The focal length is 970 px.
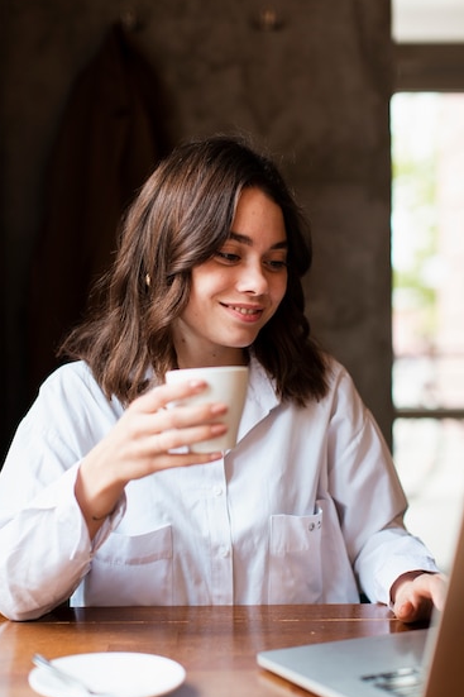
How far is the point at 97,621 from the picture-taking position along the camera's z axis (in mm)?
1268

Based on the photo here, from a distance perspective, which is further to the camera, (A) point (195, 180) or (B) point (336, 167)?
(B) point (336, 167)

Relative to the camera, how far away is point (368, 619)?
129 cm

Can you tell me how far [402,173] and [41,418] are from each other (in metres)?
4.14

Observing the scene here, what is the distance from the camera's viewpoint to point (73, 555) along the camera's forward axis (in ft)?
4.21

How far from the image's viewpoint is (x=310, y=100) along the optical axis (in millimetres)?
3024

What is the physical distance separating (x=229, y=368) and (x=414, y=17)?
392 cm

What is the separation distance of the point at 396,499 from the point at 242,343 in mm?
390

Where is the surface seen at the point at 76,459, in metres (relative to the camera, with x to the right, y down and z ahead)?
(-0.25, 0.18, 1.54)

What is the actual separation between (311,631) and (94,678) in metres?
0.33

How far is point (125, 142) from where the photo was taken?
2880 mm

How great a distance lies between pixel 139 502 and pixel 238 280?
0.40 meters

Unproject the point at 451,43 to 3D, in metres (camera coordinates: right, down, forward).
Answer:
(1.04, -1.44, 4.56)

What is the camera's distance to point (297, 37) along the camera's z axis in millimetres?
3013

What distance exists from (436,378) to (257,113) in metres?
2.55

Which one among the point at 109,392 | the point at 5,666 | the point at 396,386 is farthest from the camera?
the point at 396,386

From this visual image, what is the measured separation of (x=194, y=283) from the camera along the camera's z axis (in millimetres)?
1628

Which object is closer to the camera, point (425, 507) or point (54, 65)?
point (54, 65)

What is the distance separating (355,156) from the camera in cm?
304

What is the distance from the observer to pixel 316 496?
1694 millimetres

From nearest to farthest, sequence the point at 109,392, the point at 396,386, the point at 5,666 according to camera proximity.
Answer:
the point at 5,666 → the point at 109,392 → the point at 396,386

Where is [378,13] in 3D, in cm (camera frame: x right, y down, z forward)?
(46, -105, 303)

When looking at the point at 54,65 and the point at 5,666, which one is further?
the point at 54,65
